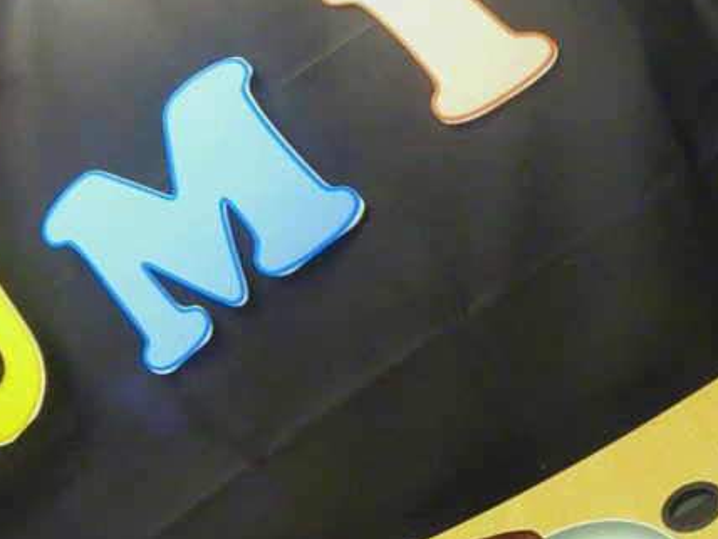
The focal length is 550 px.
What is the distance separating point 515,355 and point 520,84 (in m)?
0.358

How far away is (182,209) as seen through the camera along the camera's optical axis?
65.5 centimetres

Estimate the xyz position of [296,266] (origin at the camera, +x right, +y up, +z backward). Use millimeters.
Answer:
(-74, 6, -639)

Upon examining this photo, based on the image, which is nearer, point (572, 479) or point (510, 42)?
point (572, 479)

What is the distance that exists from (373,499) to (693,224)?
22.13 inches

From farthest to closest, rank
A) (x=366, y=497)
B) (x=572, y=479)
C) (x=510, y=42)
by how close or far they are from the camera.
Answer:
(x=366, y=497), (x=510, y=42), (x=572, y=479)

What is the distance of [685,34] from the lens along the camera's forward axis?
49.3 centimetres

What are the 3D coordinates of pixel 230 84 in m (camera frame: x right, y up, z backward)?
(-0.167, 0.264, -0.637)

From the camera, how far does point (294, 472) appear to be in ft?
2.167

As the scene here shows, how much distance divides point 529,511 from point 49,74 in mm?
912

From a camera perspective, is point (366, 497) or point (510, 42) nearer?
point (510, 42)

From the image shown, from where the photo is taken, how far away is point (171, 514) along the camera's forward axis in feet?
2.276

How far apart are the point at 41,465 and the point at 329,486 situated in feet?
1.588

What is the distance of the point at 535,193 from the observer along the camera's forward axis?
581 millimetres

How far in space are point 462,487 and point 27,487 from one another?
0.709m

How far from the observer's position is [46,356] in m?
0.694

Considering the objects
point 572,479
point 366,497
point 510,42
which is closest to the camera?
point 572,479

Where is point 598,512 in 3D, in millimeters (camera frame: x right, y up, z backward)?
(211, -245, -408)

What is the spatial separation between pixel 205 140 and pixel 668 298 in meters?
0.598

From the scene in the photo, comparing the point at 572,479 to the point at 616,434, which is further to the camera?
the point at 616,434

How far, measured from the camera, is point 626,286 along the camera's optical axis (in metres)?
0.571

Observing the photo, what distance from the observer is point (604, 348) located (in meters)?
0.583

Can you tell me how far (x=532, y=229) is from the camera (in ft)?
1.920
